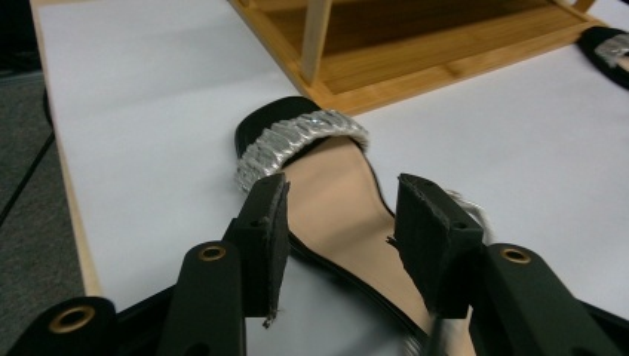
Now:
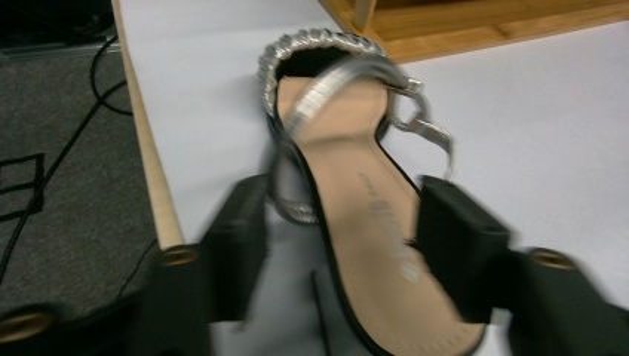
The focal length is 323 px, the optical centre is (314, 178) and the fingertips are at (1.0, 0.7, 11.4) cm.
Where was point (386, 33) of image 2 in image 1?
[336, 83]
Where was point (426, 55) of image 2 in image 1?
[377, 105]
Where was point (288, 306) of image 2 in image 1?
out of view
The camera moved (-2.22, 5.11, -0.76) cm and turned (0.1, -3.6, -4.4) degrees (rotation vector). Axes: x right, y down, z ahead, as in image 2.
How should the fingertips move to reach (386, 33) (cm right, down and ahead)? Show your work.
In image 1: (336, 83)
Lens distortion: small
With the camera's turn undone = (336, 83) rotated by (-0.1, 3.6, 4.4) degrees = (364, 86)
Disparity in y = 86 − 33 = 53 px
Pixels from centre = 86 − 178 = -92 px
Depth = (focal length × move down − pixels from centre × move ahead) ÷ disparity = (323 × 5.11 − (-92) × (-0.76)) ÷ 53 = (1650.53 − 69.92) ÷ 53 = 1580.61 ÷ 53 = 29.8 cm
Right of the camera = (x − centre x) × depth ÷ focal length = (386 − 314) × 29.8 ÷ 323 = 6.6 cm
Down from the camera = (y − centre y) × depth ÷ focal length = (33 − 178) × 29.8 ÷ 323 = -13.4 cm
From the fingertips = (right, down, depth) − fingertips = (6.6, -13.4, 29.8) − (1.0, 0.7, 11.4) = (5.6, -14.1, 18.4) cm
Would the fingertips close on that exact spot? no
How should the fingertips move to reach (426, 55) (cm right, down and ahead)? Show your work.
In image 1: (377, 105)
Lens distortion: small
With the camera's turn undone = (377, 105) rotated by (-0.1, 3.6, 4.4) degrees = (404, 110)
Disparity in y = 110 − 55 = 55 px
Pixels from centre = 110 − 178 = -68 px
Depth = (focal length × move down − pixels from centre × move ahead) ÷ disparity = (323 × 5.11 − (-68) × (-0.76)) ÷ 55 = (1650.53 − 51.68) ÷ 55 = 1598.85 ÷ 55 = 29.1 cm
Right of the camera = (x − centre x) × depth ÷ focal length = (426 − 314) × 29.1 ÷ 323 = 10.1 cm
Down from the camera = (y − centre y) × depth ÷ focal length = (55 − 178) × 29.1 ÷ 323 = -11.1 cm
From the fingertips = (right, down, depth) − fingertips = (10.1, -11.1, 29.1) − (1.0, 0.7, 11.4) = (9.1, -11.8, 17.7) cm
Would the fingertips close on that exact spot? no
